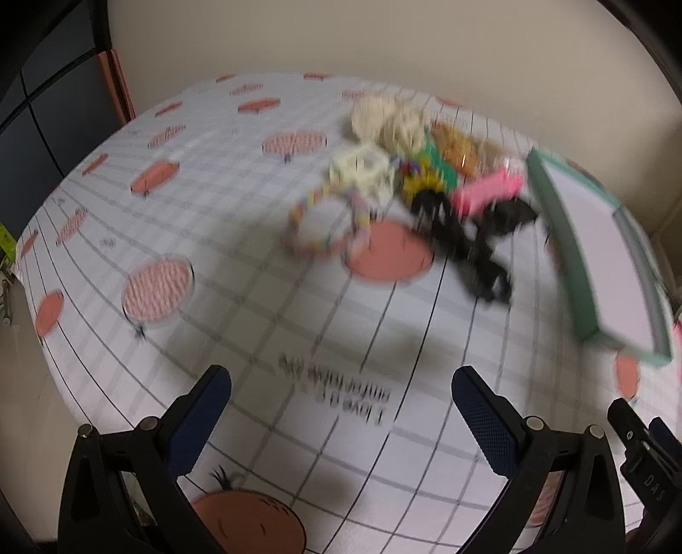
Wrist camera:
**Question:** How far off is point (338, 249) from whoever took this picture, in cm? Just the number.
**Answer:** 18.5

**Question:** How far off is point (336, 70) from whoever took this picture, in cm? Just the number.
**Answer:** 42.5

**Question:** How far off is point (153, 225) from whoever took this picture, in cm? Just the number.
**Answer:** 19.8

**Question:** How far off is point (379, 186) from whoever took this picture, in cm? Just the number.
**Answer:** 20.4

